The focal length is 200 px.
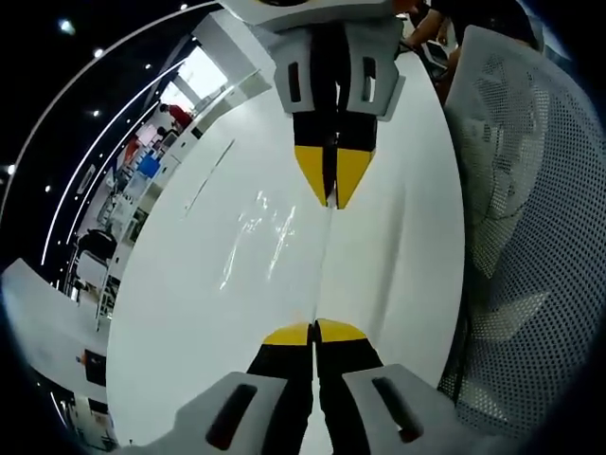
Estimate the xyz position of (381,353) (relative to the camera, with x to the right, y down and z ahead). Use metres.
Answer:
(0.062, 0.105, 0.139)

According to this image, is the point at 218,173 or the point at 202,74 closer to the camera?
the point at 218,173

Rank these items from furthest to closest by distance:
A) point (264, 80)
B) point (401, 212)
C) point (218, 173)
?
point (264, 80)
point (218, 173)
point (401, 212)

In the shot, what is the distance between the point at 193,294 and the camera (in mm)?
296

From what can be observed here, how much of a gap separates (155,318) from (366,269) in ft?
1.535

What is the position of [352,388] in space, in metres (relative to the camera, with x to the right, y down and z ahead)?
(0.014, 0.050, 0.047)

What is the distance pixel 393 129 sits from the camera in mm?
263

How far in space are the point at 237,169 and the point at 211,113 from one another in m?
3.307

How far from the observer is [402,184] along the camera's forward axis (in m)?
0.211

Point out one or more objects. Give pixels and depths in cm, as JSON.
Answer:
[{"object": "table", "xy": [218, 313], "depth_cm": 24.8}]

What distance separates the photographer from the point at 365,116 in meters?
0.104

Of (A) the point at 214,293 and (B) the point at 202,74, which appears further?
(B) the point at 202,74

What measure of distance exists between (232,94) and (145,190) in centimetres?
223.7

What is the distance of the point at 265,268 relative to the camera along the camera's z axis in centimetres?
24.7

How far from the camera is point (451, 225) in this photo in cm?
16.0

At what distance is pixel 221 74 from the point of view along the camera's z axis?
142.63 inches

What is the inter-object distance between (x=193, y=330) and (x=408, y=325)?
11.95 inches

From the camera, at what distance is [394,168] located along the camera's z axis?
22.8 cm
